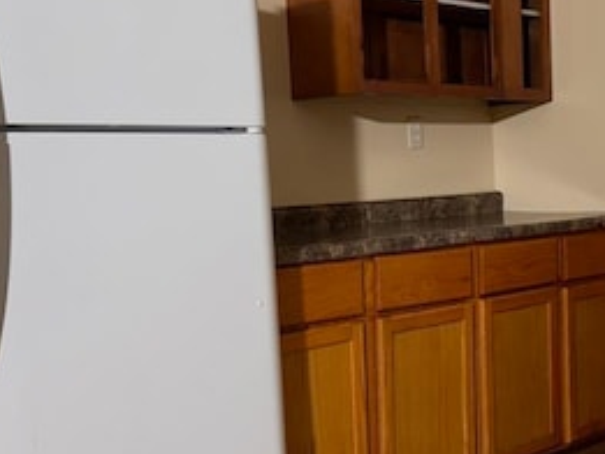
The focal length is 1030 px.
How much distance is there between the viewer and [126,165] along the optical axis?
83.1 inches

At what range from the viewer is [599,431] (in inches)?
139

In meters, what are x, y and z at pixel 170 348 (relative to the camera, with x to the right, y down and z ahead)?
(-0.26, 0.25, 2.18)

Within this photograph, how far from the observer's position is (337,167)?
11.4 ft

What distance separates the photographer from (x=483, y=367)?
10.1 feet

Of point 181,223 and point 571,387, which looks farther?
point 571,387

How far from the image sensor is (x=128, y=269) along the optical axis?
212 cm

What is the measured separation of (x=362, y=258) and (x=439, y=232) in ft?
1.13

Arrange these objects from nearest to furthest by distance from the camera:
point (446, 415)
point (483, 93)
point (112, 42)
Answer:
point (112, 42), point (446, 415), point (483, 93)

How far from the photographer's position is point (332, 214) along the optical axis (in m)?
3.41

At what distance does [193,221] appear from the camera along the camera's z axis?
221cm

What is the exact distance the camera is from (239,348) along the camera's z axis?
7.53 feet

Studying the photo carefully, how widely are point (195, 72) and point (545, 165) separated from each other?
2046 mm

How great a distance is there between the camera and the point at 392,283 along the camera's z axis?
2854 mm

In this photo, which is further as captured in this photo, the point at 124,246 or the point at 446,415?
the point at 446,415

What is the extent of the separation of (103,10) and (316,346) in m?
1.04

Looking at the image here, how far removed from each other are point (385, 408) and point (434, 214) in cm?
110

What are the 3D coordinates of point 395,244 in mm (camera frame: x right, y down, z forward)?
(258, 48, 2854)

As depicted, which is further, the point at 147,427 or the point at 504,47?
the point at 504,47

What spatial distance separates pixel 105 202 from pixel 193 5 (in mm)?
458

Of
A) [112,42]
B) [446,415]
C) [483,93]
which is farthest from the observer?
[483,93]

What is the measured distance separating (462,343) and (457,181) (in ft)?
3.33

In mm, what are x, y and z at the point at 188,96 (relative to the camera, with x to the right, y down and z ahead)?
(-229, -271, 2203)
